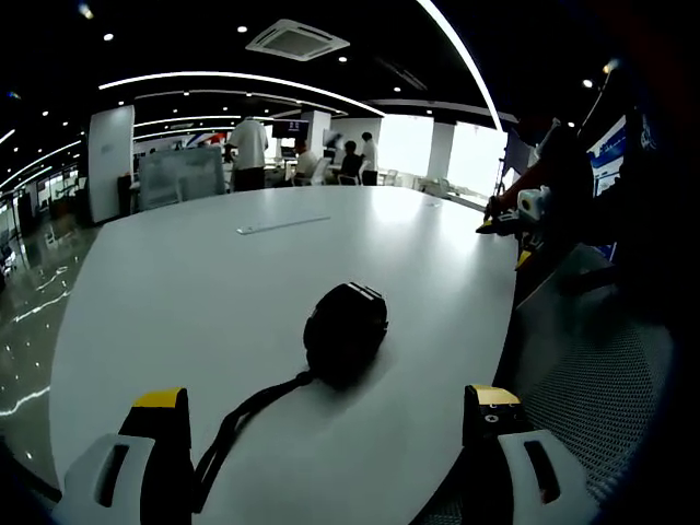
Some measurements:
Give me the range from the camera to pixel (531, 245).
~0.35 meters.
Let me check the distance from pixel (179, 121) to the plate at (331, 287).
This image doesn't seem to have a plate in it.
